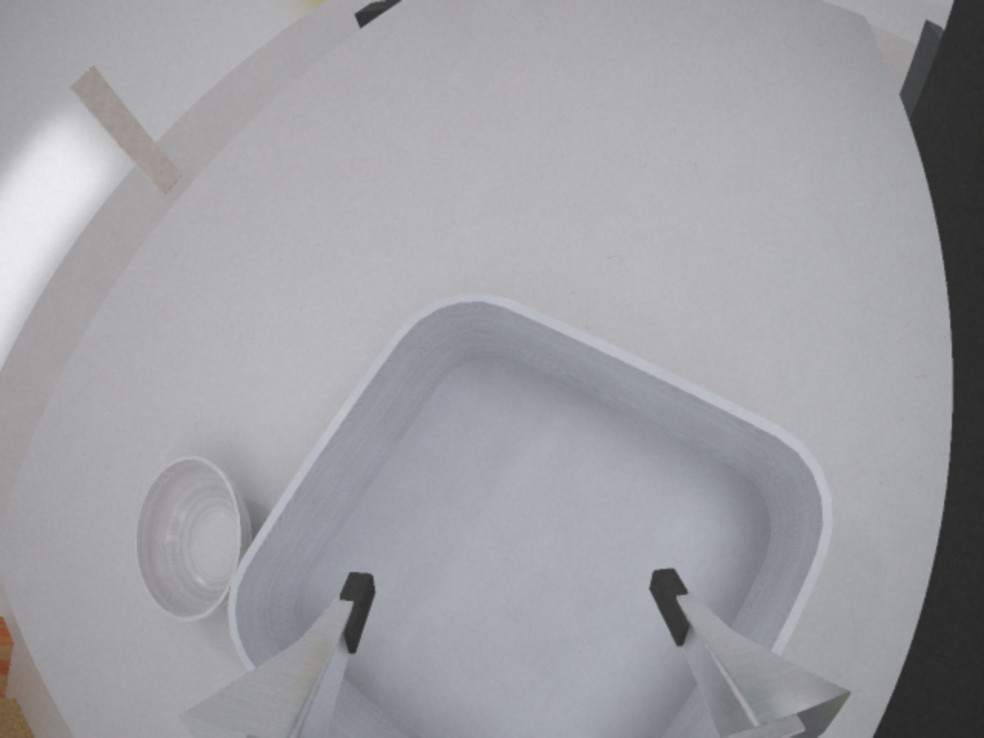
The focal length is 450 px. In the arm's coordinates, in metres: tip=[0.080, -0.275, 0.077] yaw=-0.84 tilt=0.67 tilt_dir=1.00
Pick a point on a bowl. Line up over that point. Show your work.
Bowl: at (191, 538)
Going straight down, the gripper lands at: (548, 579)
Offset right in the image ≈ -0.317 m
Offset up in the image ≈ 0.009 m
Image right, in the arm's axes = (cos(yaw), sin(yaw)) = (cos(-0.84), sin(-0.84)) = (0.667, -0.745)
Image up, in the arm's axes = (-sin(yaw), cos(yaw)) = (0.745, 0.667)
Move = offset right * image right + offset up * image up = -0.317 * (0.667, -0.745) + 0.009 * (0.745, 0.667) = (-0.205, 0.242) m
Goal = tip + move = (0.080, -0.275) + (-0.205, 0.242) = (-0.125, -0.033) m
Distance to move = sqrt((-0.205)^2 + 0.242^2) = 0.317 m
Already lined up (within 0.02 m)? 0.317 >= 0.02, so no
